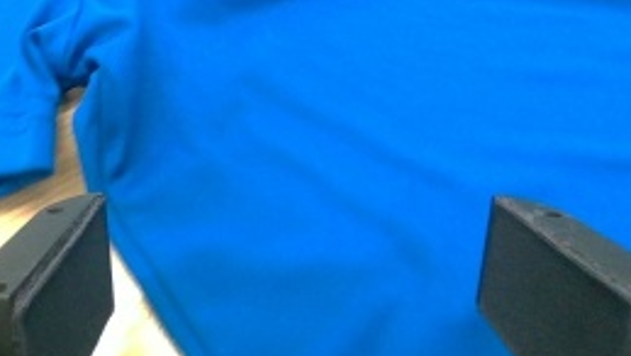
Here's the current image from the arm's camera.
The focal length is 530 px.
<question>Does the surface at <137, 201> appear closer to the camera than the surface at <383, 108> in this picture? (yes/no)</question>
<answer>Yes</answer>
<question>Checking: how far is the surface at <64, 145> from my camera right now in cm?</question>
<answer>13.4</answer>
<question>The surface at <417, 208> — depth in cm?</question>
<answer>14.0</answer>
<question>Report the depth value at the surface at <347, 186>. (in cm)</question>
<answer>14.0</answer>
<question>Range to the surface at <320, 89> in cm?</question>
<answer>15.4</answer>
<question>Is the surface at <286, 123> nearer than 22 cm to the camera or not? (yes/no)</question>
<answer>Yes</answer>
